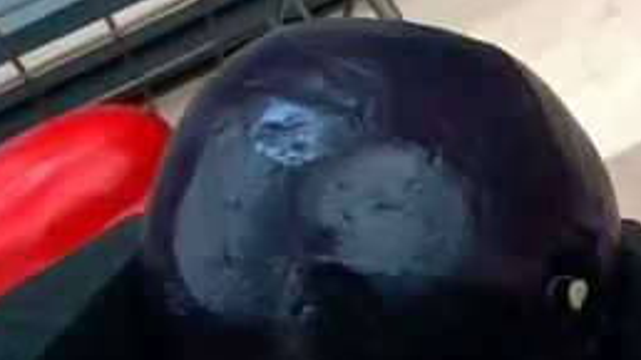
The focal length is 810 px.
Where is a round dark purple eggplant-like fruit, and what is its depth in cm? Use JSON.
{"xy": [383, 222], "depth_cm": 8.0}
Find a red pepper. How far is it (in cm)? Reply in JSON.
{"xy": [63, 180], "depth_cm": 23.1}
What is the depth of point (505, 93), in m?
0.090
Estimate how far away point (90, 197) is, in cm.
23.1
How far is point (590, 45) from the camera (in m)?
0.310
